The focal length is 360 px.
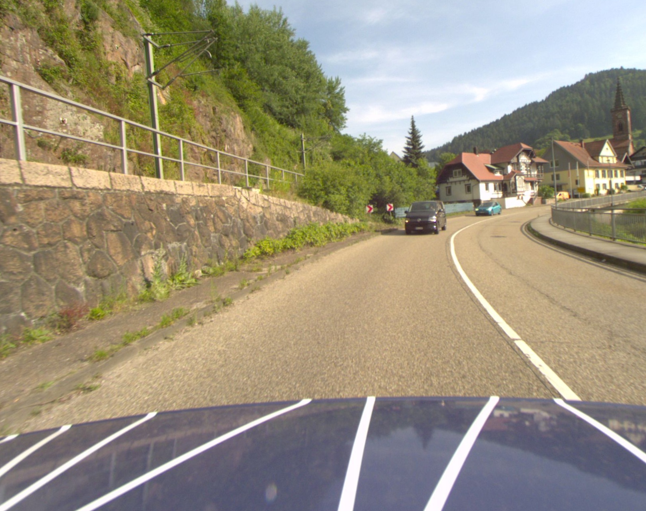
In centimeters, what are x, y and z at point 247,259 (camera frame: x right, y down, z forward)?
(-196, 6, 1045)

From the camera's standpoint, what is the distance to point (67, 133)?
561 inches

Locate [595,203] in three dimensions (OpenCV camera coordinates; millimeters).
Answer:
(36337, -6724, 43475)

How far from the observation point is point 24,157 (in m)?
10.9

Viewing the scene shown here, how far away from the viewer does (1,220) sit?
4.67m

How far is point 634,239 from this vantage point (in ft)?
34.4

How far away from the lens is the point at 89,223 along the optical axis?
5993 mm

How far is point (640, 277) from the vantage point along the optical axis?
25.7 feet

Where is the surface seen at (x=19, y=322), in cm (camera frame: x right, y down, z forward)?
(-333, 71, 471)

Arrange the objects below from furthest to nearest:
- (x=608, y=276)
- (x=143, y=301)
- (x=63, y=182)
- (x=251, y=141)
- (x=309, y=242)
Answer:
(x=251, y=141), (x=309, y=242), (x=608, y=276), (x=143, y=301), (x=63, y=182)

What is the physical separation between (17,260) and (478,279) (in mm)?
8077

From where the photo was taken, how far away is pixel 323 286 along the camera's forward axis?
27.3 ft

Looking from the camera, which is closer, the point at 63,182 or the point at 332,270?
the point at 63,182

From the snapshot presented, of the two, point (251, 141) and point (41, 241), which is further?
point (251, 141)

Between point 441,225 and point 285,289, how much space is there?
15.6m

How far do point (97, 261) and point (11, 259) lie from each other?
1.22 m

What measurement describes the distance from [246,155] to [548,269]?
26.4 m

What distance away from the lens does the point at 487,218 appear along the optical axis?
1329 inches

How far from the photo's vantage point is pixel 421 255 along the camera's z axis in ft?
41.0

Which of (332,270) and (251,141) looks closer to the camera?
(332,270)

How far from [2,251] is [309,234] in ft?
32.2

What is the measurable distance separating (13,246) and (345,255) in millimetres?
9505

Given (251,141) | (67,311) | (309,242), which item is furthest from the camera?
(251,141)
